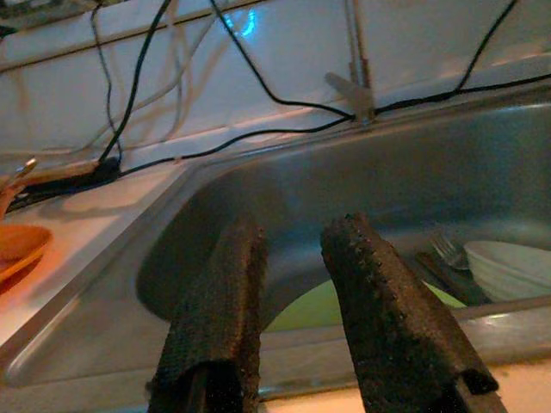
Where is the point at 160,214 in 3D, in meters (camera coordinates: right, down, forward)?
(-0.113, 0.012, 0.340)

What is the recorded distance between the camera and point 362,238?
0.085 m

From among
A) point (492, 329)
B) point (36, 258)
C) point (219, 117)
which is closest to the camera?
point (492, 329)

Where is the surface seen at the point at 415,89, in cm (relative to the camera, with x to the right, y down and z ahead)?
(20.8, -16.9, 51.2)

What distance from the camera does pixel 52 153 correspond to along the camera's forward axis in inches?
21.64

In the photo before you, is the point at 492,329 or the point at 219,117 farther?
the point at 219,117

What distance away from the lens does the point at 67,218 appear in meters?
0.401

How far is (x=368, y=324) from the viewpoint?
72mm

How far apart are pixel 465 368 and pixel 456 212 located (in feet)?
1.525

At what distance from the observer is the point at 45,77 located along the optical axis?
50.8 centimetres

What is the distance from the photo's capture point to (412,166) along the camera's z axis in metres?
0.456

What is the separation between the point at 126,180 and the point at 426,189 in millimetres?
429

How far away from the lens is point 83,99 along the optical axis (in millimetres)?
517

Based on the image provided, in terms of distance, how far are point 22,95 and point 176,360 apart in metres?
0.617

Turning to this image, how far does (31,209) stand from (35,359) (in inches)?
14.69

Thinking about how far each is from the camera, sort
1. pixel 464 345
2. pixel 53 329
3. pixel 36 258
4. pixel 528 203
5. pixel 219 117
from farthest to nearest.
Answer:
pixel 219 117 → pixel 528 203 → pixel 36 258 → pixel 53 329 → pixel 464 345

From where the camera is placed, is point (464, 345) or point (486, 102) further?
point (486, 102)

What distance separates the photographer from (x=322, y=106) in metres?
0.503

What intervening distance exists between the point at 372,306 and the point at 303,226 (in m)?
0.412

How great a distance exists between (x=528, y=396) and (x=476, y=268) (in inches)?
10.79

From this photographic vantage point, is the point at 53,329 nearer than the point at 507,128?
Yes

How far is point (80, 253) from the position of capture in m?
0.294

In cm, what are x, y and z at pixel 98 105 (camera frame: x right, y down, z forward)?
(-26.6, -14.7, 52.0)
